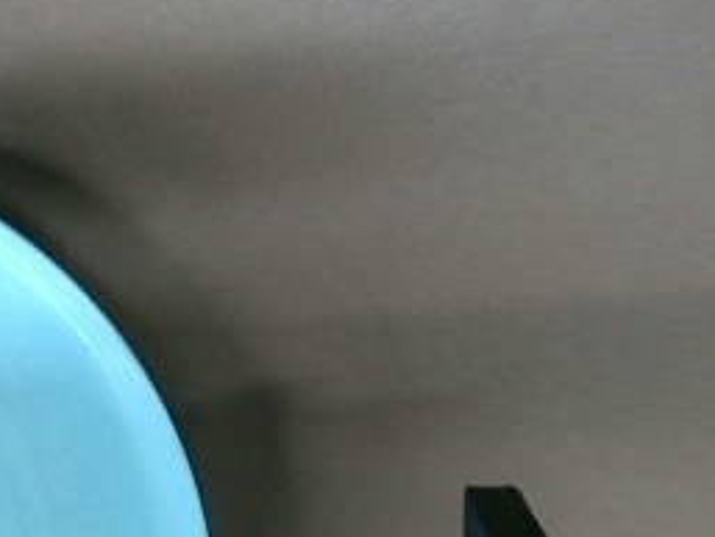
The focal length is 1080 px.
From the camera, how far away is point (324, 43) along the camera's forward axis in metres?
0.221

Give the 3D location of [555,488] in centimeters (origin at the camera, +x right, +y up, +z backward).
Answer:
(4.1, -4.6, -24.6)

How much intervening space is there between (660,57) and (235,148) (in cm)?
9.0

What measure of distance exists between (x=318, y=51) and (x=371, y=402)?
7.6 cm

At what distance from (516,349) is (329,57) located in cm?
7.4

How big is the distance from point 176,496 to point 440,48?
10.9 centimetres

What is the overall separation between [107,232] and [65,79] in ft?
0.112

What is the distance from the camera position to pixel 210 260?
230 millimetres

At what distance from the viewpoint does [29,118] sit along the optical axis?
0.221 m

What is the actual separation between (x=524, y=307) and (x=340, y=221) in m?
0.043

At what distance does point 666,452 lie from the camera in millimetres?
246

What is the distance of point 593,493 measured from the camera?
0.247 meters

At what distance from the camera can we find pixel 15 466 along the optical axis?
0.769ft

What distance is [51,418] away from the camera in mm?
231

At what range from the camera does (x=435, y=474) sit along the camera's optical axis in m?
0.244

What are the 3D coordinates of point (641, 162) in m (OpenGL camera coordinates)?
(0.058, 0.023, -0.232)

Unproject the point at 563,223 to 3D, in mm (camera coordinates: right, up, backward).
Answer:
(42, 10, -233)

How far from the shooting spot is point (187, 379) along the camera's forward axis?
236 millimetres
